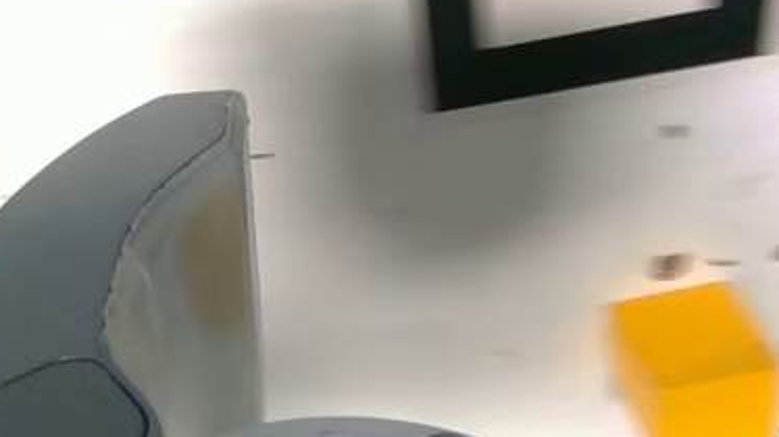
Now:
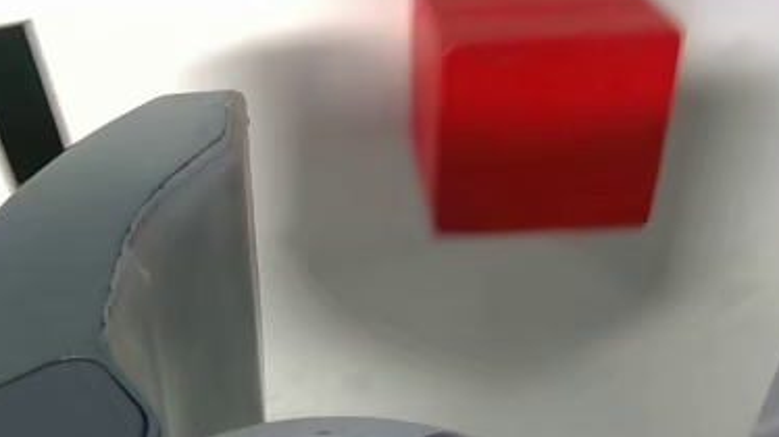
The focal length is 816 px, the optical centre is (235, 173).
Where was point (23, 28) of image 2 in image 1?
out of view
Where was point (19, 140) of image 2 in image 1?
out of view
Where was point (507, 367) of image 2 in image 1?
out of view
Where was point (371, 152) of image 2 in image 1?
out of view
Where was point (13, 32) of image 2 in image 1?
out of view
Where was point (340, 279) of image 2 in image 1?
out of view
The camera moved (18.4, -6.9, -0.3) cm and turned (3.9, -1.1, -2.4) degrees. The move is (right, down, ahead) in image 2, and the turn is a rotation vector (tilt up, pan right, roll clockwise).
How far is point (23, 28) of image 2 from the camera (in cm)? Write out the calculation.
Same point in image 1: out of view, so can't triangulate
Depth ≈ 18.2 cm
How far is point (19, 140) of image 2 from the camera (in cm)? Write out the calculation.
Same point in image 1: out of view, so can't triangulate
Depth ≈ 19.7 cm
